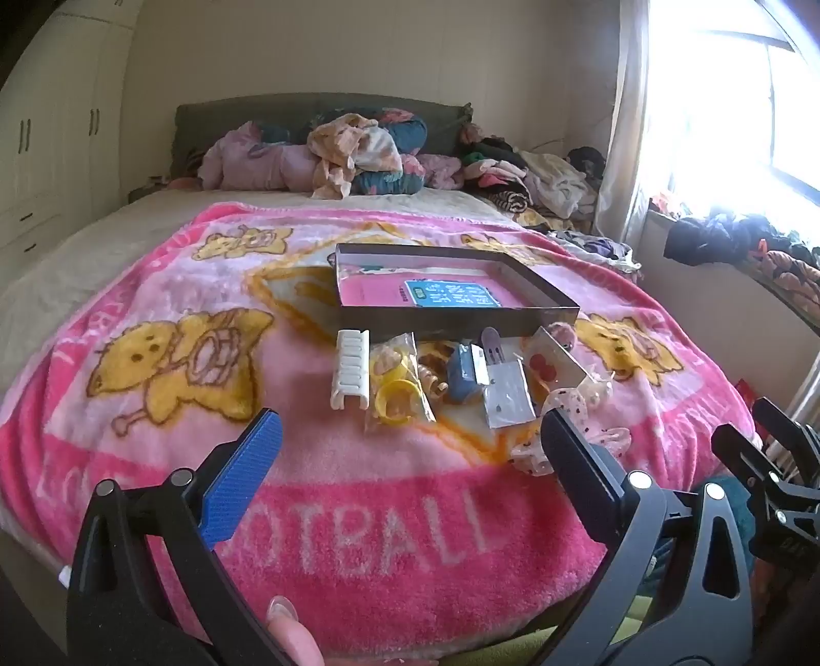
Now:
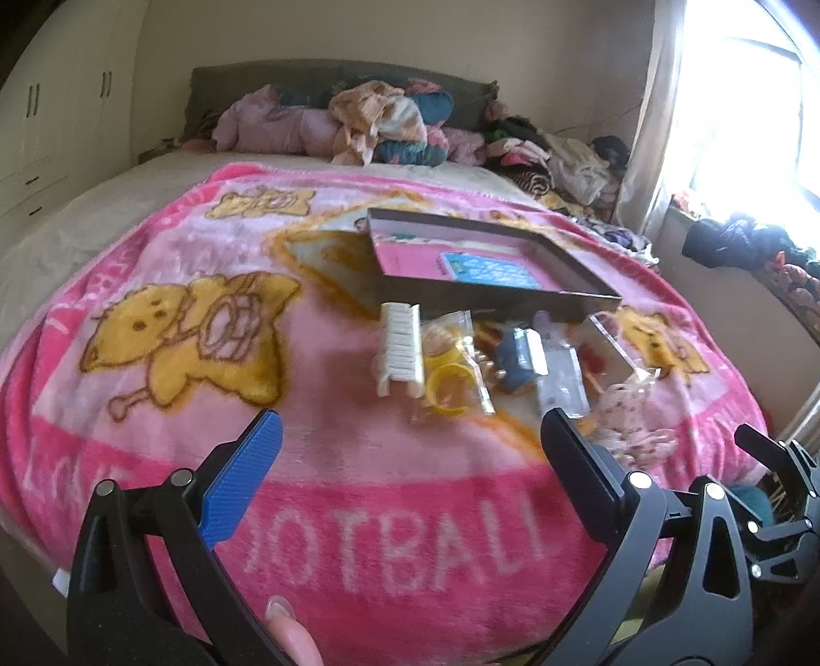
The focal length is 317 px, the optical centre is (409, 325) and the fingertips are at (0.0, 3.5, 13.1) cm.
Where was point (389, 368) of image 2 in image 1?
[340, 385]
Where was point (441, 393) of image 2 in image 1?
[390, 406]
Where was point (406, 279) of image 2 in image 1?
[366, 308]
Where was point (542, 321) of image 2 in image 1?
[490, 337]
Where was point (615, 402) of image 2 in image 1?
[558, 406]
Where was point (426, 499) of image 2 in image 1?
[373, 496]
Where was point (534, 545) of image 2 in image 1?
[478, 539]
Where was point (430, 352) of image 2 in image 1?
[381, 371]
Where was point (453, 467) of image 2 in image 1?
[400, 469]
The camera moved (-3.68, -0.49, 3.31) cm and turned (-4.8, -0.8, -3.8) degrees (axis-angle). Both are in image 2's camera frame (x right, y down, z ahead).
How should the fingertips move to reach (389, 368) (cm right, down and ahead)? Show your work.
Same point in image 1: (340, 385)
Lens distortion: small
Without the rotation = (340, 385) rotated by (4.8, 0.8, 3.8) degrees = (342, 353)
Parallax in x = 342 − 389 = -47 px
Pixels from centre = 342 − 409 = -67 px
Depth = (focal length × move right − pixels from centre × move ahead) / parallax = (317 × (-3.68) − (-67) × 3.31) / (-47) = (-1166.56 − (-221.77)) / (-47) = -944.79 / (-47) = 20.1 cm
Right of the camera = (x − centre x) × depth / focal length = (389 − 409) × 20.1 / 317 = -1.3 cm
Down from the camera = (y − centre y) × depth / focal length = (368 − 325) × 20.1 / 317 = 2.7 cm
From the fingertips = (right, down, depth) − fingertips = (-1.3, 2.7, 20.1) − (0.0, 3.5, 13.1) = (-1.3, -0.8, 7.0) cm
Between the fingers? no
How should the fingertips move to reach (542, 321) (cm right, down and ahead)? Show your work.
Same point in image 1: (490, 337)
Lens distortion: too large to triangulate
Depth by eye ≈ 27.3 cm
Right of the camera ≈ 12.2 cm
Down from the camera ≈ -0.4 cm
From the fingertips = (right, down, depth) − fingertips = (12.2, -0.4, 27.3) − (0.0, 3.5, 13.1) = (12.2, -3.9, 14.2) cm
Between the fingers? no
